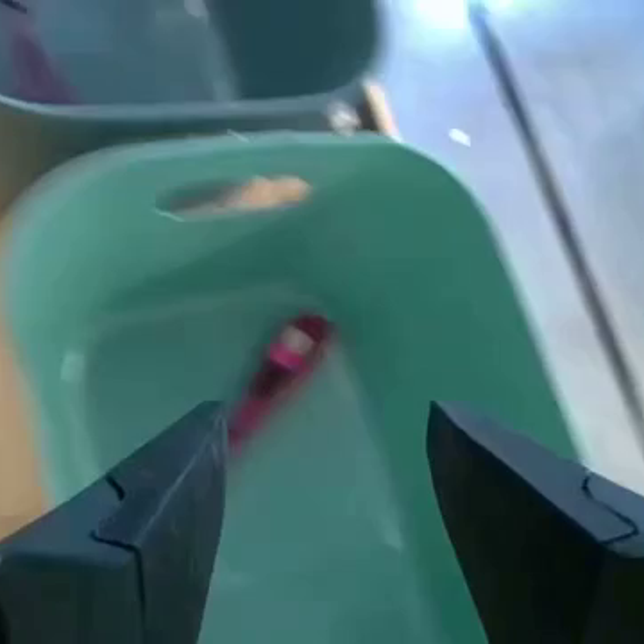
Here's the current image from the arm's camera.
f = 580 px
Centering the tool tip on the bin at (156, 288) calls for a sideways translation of 2.7 in left.
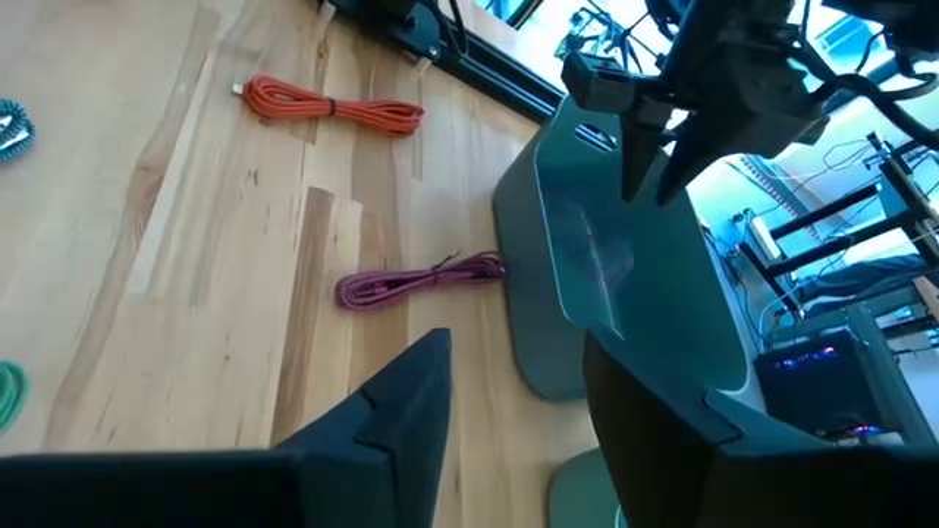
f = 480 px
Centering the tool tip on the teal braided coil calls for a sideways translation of 9.8 in left.
